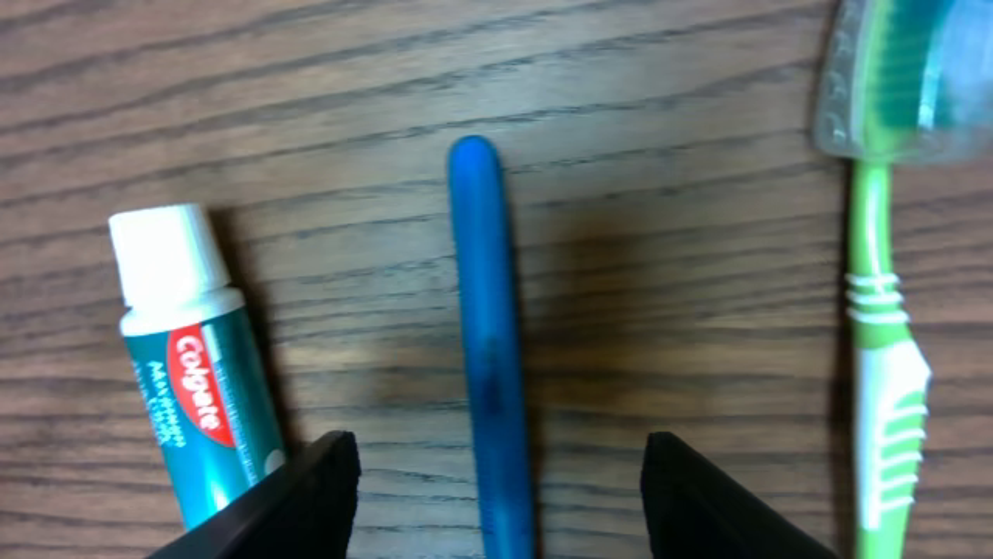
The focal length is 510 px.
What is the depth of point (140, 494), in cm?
12.1
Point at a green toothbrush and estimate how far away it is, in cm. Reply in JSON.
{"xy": [877, 311], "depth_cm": 9.5}
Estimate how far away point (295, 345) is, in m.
0.113
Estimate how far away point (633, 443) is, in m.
0.111
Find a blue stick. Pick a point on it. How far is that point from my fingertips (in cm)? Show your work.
Where the fingertips would meet: at (491, 462), depth ≈ 9.5 cm
Blue stick: at (484, 311), depth ≈ 9.8 cm
Forward = object depth - fingertip depth = 9.8 - 9.5 = 0.3 cm
Right of the fingertips ≈ -0.1 cm
Down from the fingertips ≈ -2.8 cm
Straight-line distance = √(forward² + right² + down²) = √(0.3² + (-0.1)² + (-2.8)²) = 2.8 cm
